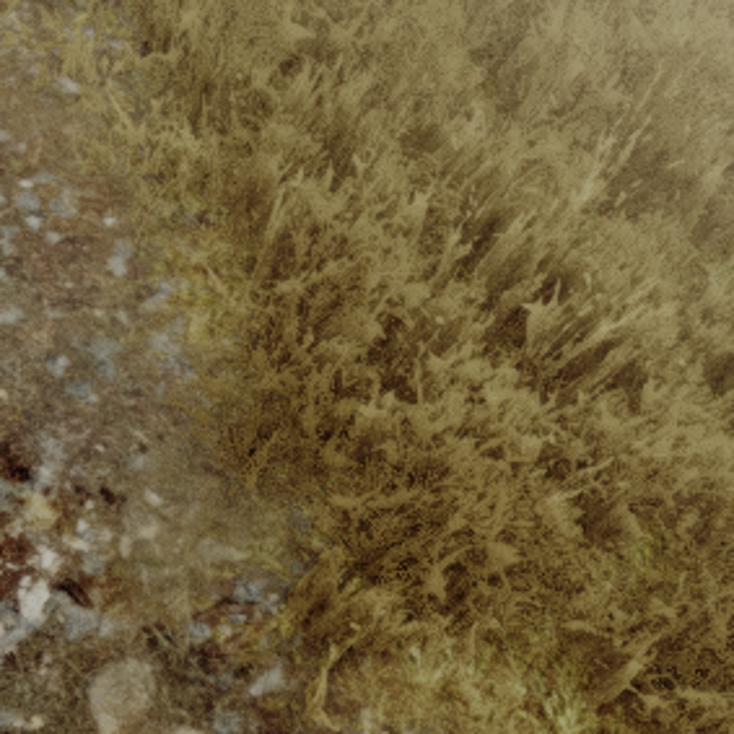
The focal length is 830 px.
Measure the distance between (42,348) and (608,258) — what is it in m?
1.98

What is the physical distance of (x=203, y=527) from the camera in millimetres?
2289

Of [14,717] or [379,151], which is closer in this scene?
[14,717]

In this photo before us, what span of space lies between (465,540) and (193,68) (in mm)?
2015

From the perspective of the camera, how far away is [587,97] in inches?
158

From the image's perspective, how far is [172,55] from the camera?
3076mm

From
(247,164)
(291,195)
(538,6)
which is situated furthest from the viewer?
(538,6)

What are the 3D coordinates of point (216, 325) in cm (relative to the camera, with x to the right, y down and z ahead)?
(-50, -12, 276)

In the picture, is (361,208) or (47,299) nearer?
(47,299)

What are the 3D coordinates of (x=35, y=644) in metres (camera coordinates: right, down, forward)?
(-0.82, 0.68, 1.88)

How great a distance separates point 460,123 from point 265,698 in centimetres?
258

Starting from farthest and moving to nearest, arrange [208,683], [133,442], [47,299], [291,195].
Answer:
[291,195], [47,299], [133,442], [208,683]

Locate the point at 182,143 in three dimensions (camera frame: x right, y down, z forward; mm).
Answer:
(-635, -722, 2957)

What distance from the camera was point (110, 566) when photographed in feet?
6.86

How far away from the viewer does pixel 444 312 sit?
9.26 feet

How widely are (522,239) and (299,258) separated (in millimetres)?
894

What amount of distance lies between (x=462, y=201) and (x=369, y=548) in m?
1.63

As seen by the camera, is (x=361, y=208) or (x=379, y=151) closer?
(x=361, y=208)

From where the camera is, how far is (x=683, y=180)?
4203 mm

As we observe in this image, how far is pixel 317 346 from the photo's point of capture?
2.58 m

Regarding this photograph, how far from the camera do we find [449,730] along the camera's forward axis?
225cm

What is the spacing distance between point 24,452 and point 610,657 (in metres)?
1.84

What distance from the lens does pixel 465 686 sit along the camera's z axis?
7.67 ft
